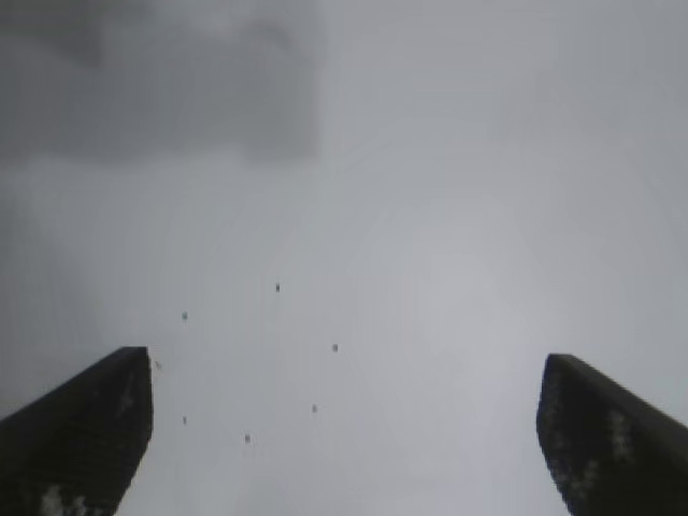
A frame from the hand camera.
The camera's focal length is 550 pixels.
Question: Does the camera see point (233, 47) from a shorter distance than point (404, 450)? (Y/N)
Answer: Y

Question: Is point (534, 302) less than 690 millimetres away from where the picture was taken? (Y/N)
Answer: Y

Question: the depth at point (557, 345)? No need to be exact. Say it as you would aloud.
Answer: two hundred eighty-nine millimetres

Question: the depth at point (247, 203)? No need to be exact. Say it as you would aloud.
Answer: two hundred sixty-two millimetres

Question: Could you estimate how far point (58, 206) is from the camera? No need to be exact. Say it as you would aloud.
Answer: two hundred fifty-seven millimetres

Question: So how far away from us is point (116, 168) in this picture? No need to be exact. Say it as you would aloud.
Answer: two hundred fifty-four millimetres

